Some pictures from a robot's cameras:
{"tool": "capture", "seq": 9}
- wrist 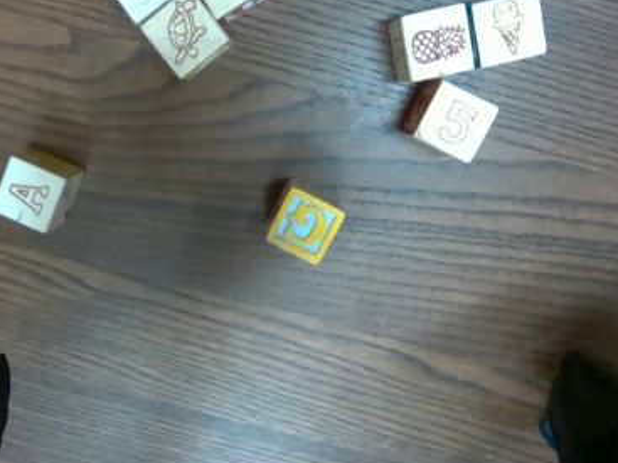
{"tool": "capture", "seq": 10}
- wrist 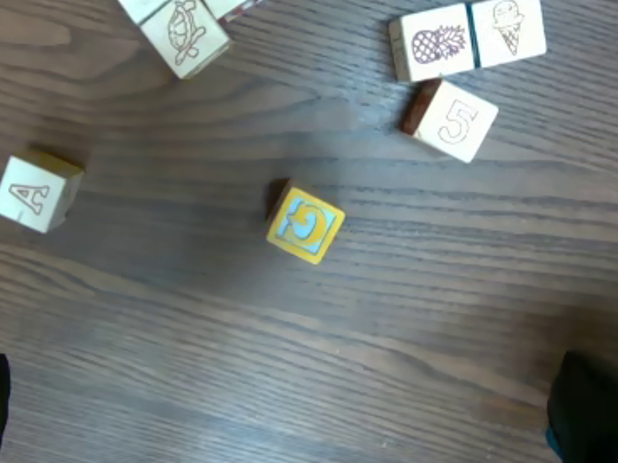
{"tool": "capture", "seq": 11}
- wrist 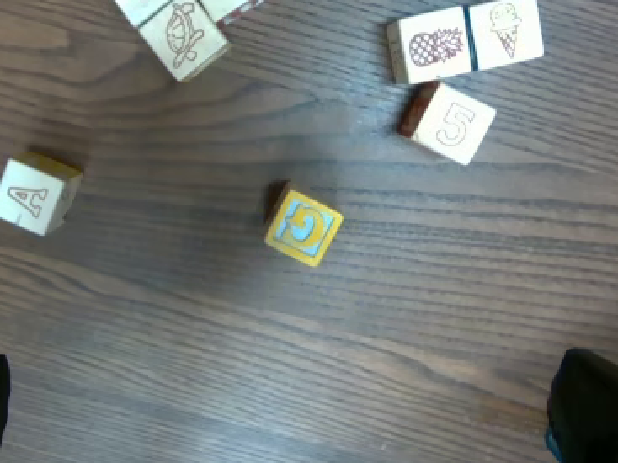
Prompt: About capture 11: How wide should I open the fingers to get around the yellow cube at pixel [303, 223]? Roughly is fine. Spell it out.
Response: three centimetres

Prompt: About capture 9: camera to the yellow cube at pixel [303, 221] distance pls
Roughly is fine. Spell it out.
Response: twenty-six centimetres

